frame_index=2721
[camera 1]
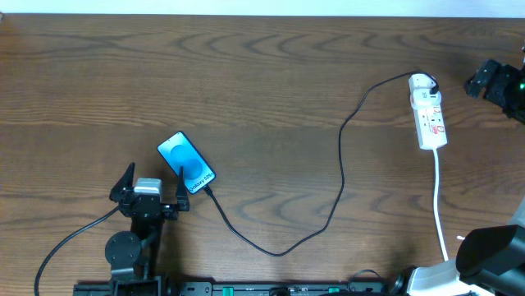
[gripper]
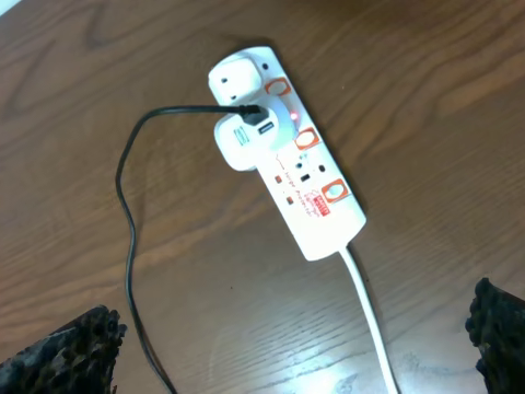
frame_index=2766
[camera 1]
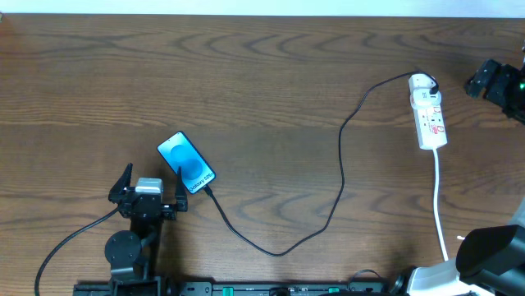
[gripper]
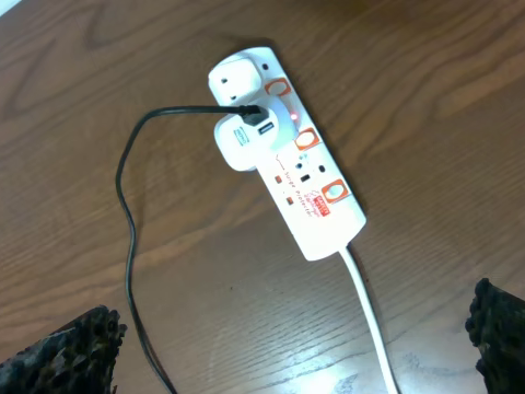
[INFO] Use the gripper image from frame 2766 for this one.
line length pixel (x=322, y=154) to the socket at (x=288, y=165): 3.2 centimeters
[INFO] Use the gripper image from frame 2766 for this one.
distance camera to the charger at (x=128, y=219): 39.2 centimeters
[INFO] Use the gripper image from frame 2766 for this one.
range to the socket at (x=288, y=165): 32.3 centimeters
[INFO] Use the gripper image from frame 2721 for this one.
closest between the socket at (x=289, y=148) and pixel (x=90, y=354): pixel (x=90, y=354)
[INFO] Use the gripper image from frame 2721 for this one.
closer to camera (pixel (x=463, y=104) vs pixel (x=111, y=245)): pixel (x=463, y=104)
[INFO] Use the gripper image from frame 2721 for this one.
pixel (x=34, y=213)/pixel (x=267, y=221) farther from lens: pixel (x=34, y=213)
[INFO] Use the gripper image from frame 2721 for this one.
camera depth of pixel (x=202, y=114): 37.1 centimeters
